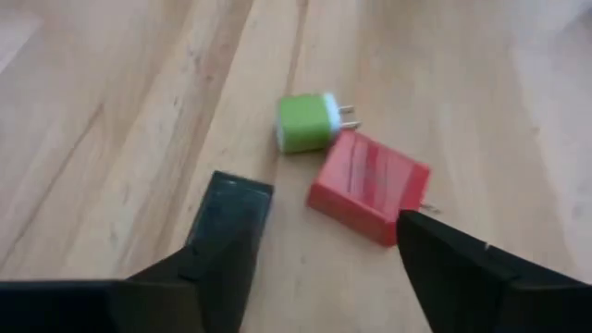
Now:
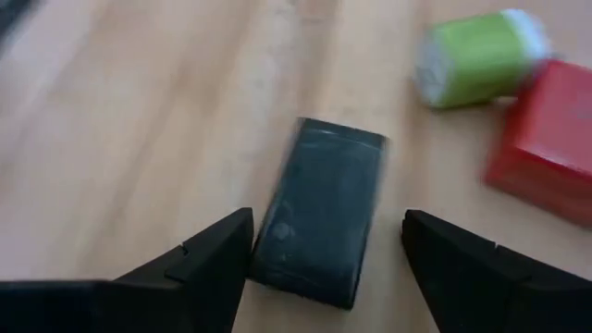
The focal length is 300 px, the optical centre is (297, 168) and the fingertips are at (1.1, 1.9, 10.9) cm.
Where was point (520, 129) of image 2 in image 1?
[320, 172]
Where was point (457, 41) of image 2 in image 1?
[288, 114]
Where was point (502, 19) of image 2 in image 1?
[320, 100]
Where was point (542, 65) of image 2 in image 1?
[339, 131]
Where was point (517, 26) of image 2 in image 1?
[328, 105]
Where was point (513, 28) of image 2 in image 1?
[325, 106]
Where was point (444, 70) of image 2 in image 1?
[284, 130]
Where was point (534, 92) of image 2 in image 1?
[331, 149]
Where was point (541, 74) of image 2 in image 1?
[338, 137]
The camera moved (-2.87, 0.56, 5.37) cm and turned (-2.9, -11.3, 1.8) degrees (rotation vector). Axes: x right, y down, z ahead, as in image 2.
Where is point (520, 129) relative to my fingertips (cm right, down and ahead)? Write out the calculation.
Match in image 1: (320, 172)
Lens distortion: small
With the camera's turn undone = (320, 172) rotated by (2.9, 11.3, -1.8) degrees = (381, 155)
Disparity in x = 381 - 520 = -139 px
Pixels from centre = 381 - 297 = 84 px
Depth = (focal length * move right - pixels from centre * move ahead) / disparity = (300 * (-2.87) - 84 * 5.37) / (-139) = (-861 - 451.08) / (-139) = -1312.08 / (-139) = 9.4 cm
Right of the camera = (x - centre x) * depth / focal length = (520 - 297) * 9.4 / 300 = 7.0 cm
Down from the camera = (y - centre y) * depth / focal length = (129 - 168) * 9.4 / 300 = -1.2 cm
Offset = (right, down, depth) - fingertips = (7.0, -1.2, 9.4) - (1.1, 1.9, 10.9) = (5.9, -3.1, -1.5) cm
Would the fingertips close on that exact spot? no
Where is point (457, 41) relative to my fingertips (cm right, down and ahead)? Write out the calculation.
Match in image 1: (288, 114)
Lens distortion: small
With the camera's turn undone = (288, 114) rotated by (2.9, 11.3, -1.8) degrees = (346, 97)
Disparity in x = 346 - 457 = -111 px
Pixels from centre = 346 - 297 = 49 px
Depth = (focal length * move right - pixels from centre * move ahead) / disparity = (300 * (-2.87) - 49 * 5.37) / (-111) = (-861 - 263.13) / (-111) = -1124.13 / (-111) = 10.1 cm
Right of the camera = (x - centre x) * depth / focal length = (457 - 297) * 10.1 / 300 = 5.4 cm
Down from the camera = (y - centre y) * depth / focal length = (41 - 168) * 10.1 / 300 = -4.3 cm
Offset = (right, down, depth) - fingertips = (5.4, -4.3, 10.1) - (1.1, 1.9, 10.9) = (4.3, -6.2, -0.8) cm
Would the fingertips close on that exact spot? no
